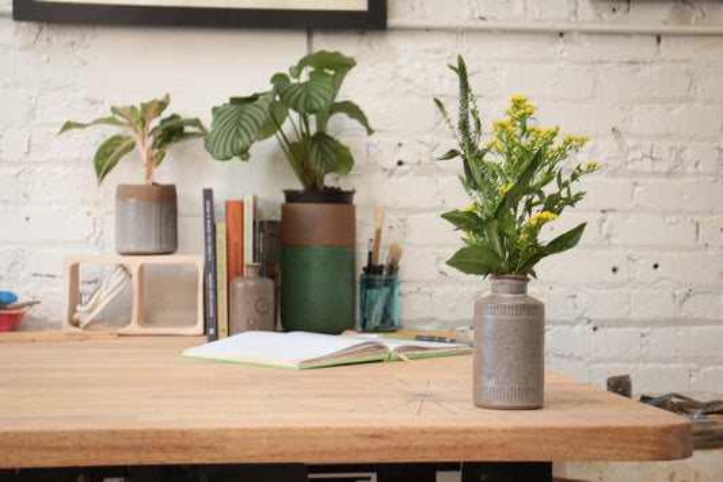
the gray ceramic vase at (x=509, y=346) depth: 1178 millimetres
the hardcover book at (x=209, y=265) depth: 1764 millimetres
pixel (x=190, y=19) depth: 1938 millimetres
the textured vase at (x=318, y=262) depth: 1804 millimetres
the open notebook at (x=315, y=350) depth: 1481 millimetres
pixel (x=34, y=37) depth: 1936 millimetres
